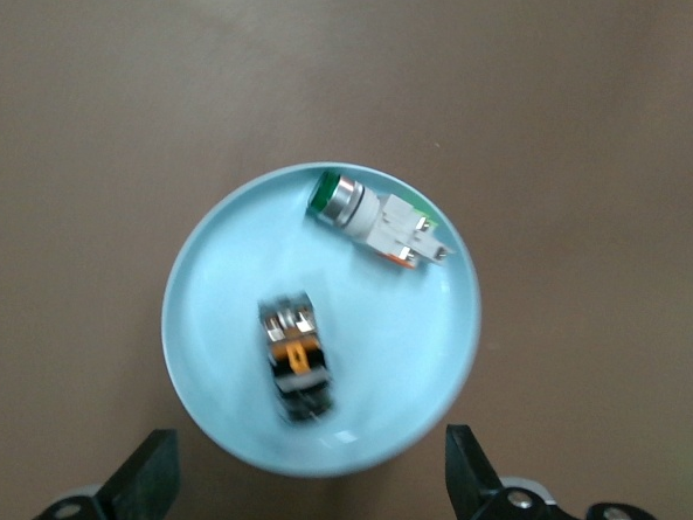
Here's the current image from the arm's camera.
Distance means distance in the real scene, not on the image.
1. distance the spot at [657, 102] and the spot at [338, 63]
about 8.9 inches
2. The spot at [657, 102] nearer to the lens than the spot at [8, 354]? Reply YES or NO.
NO
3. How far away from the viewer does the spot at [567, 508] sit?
about 13.6 inches
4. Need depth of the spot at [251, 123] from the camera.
about 10.0 inches
